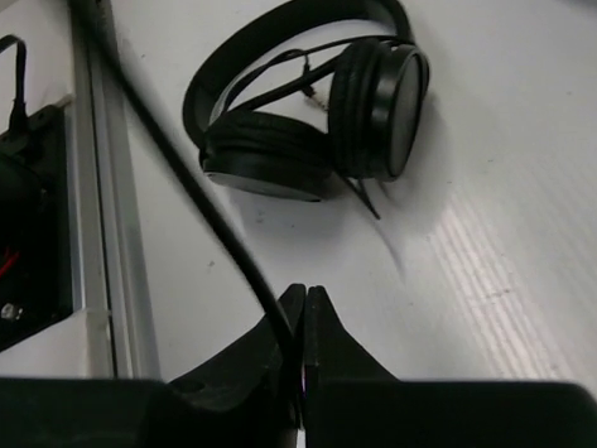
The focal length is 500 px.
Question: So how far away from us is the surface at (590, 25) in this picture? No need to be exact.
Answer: ~0.26 m.

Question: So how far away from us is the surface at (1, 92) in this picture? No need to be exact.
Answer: ~0.48 m.

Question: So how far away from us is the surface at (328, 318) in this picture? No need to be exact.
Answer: ~0.11 m.

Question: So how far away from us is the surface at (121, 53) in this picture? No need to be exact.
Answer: ~0.43 m.

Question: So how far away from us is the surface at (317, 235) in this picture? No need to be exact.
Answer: ~0.27 m.

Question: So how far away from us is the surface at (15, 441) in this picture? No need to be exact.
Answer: ~0.03 m.

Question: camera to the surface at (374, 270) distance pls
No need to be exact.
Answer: ~0.25 m.

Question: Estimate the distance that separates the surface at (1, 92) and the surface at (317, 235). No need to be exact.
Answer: ~0.38 m.

